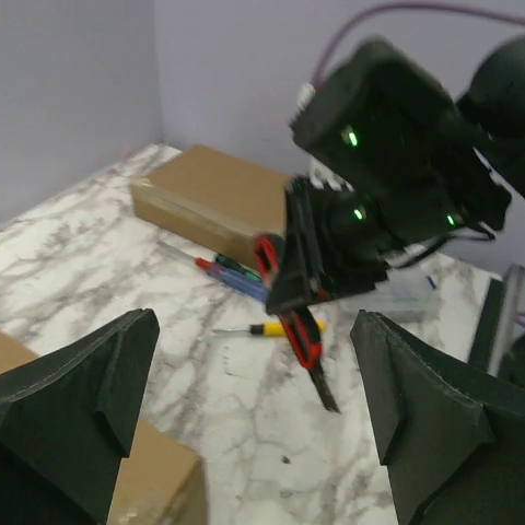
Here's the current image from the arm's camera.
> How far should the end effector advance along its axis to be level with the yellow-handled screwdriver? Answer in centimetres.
21.6 cm.
